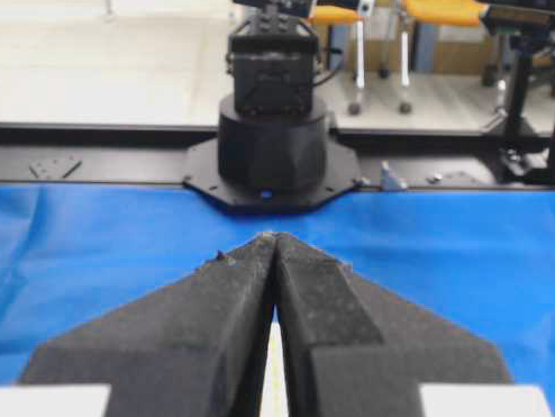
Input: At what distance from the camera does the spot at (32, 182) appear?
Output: about 76.7 cm
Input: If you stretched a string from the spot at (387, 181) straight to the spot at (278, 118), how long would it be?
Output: about 14.6 cm
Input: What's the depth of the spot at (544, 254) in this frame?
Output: about 67.9 cm
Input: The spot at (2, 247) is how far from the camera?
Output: about 66.6 cm
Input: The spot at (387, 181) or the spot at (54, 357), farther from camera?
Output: the spot at (387, 181)
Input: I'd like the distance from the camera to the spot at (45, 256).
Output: about 65.6 cm
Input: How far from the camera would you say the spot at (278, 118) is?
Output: about 70.8 cm
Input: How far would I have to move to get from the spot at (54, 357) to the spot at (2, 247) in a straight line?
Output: about 64.6 cm
